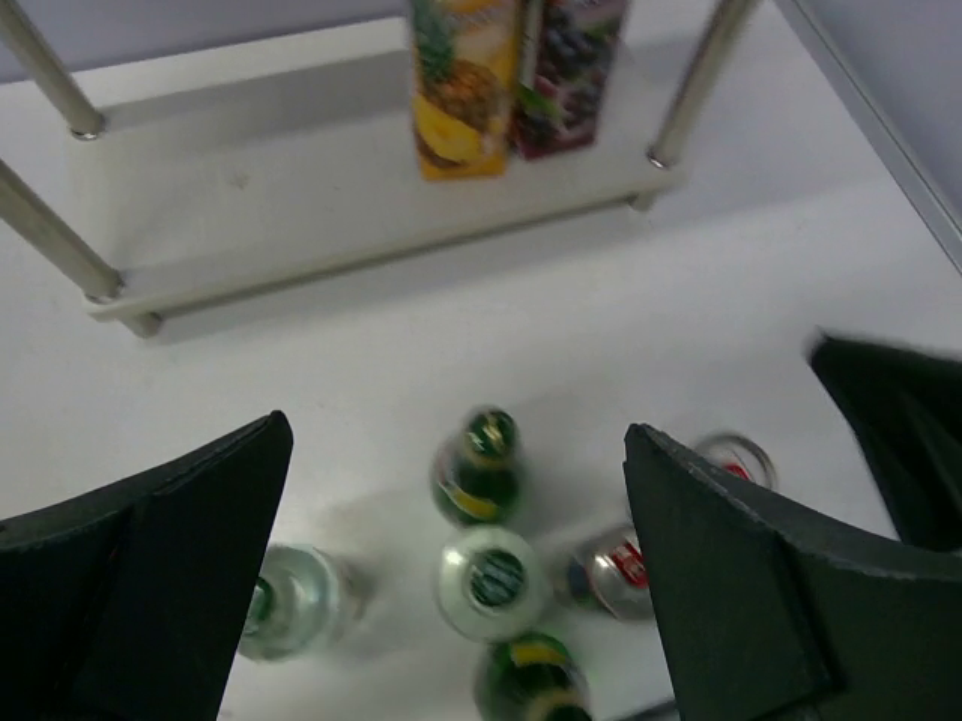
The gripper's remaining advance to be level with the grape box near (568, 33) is thirty-three centimetres.
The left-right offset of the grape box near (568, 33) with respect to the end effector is six centimetres right.
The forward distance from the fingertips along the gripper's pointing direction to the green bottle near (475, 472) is seven centimetres.
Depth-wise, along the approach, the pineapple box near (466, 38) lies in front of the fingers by thirty centimetres.
